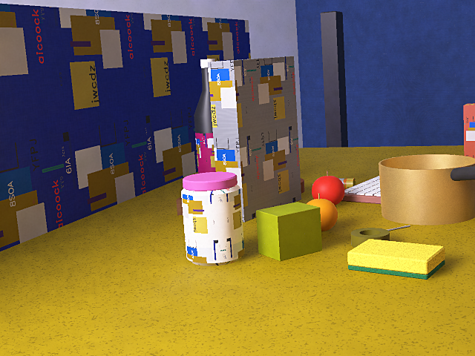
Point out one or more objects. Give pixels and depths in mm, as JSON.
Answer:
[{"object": "sponge", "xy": [397, 258], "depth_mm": 898}, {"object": "pot", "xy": [427, 189], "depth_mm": 1136}]

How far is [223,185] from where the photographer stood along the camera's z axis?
0.986 m

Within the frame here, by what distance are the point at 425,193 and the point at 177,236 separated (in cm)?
42.9

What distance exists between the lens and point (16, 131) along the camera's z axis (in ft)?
3.961

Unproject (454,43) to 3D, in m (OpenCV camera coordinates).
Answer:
(1.261, -0.783, 3.966)

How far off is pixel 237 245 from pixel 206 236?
5.2 centimetres

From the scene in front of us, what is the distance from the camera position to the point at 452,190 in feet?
3.725

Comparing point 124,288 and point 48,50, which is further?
point 48,50

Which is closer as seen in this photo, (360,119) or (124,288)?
(124,288)

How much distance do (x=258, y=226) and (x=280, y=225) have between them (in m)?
0.053

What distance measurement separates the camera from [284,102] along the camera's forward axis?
1.349 meters

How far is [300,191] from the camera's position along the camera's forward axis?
1414mm

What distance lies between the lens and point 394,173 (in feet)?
3.822

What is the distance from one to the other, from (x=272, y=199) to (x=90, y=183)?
38.3 centimetres

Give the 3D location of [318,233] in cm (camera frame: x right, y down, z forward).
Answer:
(12.3, 8.4, 103.4)

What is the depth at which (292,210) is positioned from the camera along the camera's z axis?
40.20 inches

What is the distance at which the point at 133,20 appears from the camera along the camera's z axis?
156.7 cm

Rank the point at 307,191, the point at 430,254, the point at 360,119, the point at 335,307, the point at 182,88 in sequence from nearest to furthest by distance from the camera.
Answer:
1. the point at 335,307
2. the point at 430,254
3. the point at 307,191
4. the point at 182,88
5. the point at 360,119
